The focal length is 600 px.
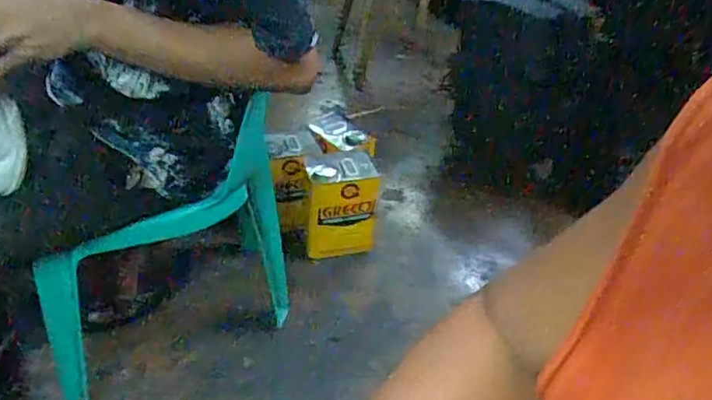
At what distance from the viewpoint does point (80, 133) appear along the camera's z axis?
0.765 m

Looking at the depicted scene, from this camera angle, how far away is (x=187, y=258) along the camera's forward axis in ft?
3.155

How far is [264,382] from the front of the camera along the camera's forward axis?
1077 mm

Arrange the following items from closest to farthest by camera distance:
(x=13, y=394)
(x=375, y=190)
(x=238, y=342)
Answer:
(x=13, y=394), (x=238, y=342), (x=375, y=190)

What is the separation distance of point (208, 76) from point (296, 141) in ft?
1.835

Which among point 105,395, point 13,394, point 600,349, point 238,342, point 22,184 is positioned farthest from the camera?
point 238,342

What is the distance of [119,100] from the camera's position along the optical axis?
770 mm

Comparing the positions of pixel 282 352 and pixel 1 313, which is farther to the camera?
pixel 282 352

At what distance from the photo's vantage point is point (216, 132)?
0.907 m

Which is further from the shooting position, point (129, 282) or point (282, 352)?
point (282, 352)

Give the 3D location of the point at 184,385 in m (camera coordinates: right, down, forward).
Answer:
(-0.298, 0.321, 1.020)

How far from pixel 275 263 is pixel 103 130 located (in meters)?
0.395

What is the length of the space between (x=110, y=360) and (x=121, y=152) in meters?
0.380

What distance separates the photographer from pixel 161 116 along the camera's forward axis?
81.2 centimetres

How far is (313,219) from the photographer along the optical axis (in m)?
1.327

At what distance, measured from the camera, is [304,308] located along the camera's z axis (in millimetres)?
1116

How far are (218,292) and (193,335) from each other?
8.9 cm

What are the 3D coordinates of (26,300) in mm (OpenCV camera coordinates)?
(-469, 143, 832)

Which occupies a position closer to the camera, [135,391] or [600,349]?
[600,349]

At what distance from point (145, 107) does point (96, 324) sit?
0.391 meters

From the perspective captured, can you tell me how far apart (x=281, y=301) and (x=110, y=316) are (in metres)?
0.296

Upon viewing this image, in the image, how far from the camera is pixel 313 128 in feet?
4.519

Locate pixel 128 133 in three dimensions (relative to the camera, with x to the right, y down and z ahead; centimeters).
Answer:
(-31.2, -9.1, 80.7)
